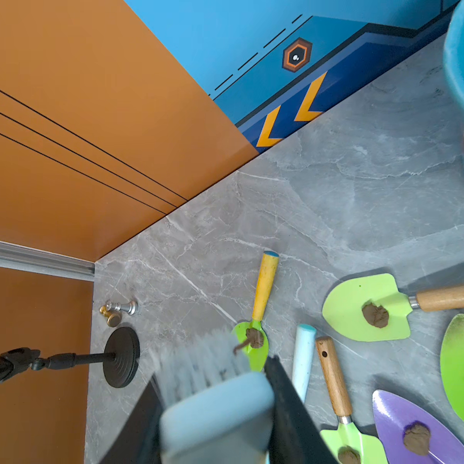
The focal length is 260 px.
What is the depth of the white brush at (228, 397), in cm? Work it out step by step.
Real size: about 3.1 cm
Edges: (162, 402), (273, 395)
Size in pixels = sqrt((273 - 162)^2 + (402 - 395)^2) = 111 px
Distance from the camera = focal length * real size / size in pixels = 260 * 3.1 / 111 = 7.3 cm
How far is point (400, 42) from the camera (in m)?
0.397
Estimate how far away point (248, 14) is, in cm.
33.2
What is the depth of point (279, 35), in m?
0.360
